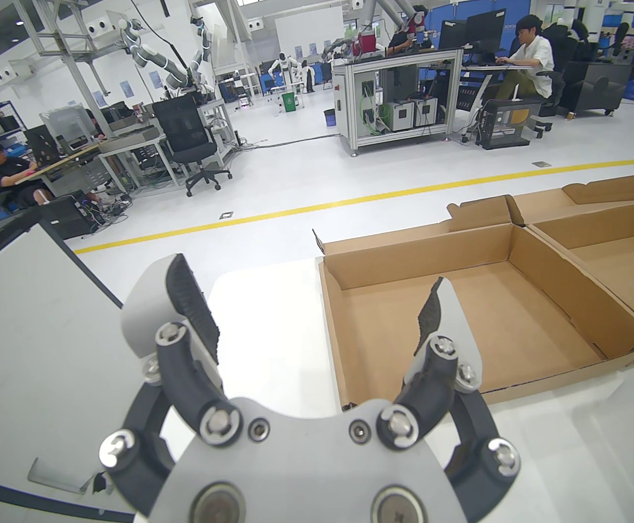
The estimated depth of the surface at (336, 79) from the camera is 2.91 m.
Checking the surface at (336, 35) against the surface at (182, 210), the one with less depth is the surface at (182, 210).
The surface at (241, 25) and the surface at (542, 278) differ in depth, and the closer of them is the surface at (542, 278).
